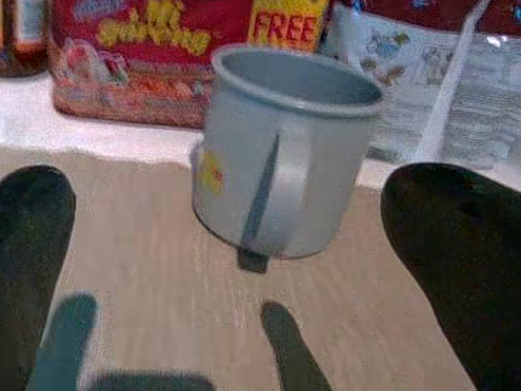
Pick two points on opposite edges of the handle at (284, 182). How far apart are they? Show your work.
True span ≈ 5.4 cm
Edge pixels: (270, 254), (296, 121)
Span in pixels = √((296 − 270)² + (254 − 121)²) = 136 px
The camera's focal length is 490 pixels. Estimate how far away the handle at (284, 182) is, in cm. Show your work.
Distance = focal length × true span ÷ span in pixels = 490 × 5.4 ÷ 136 = 19.5 cm
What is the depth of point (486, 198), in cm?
7.7
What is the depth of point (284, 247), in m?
0.194
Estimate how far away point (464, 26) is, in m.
0.298
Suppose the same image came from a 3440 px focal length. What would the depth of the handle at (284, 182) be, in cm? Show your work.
Distance = focal length × true span ÷ span in pixels = 3440 × 5.4 ÷ 136 = 136.6 cm
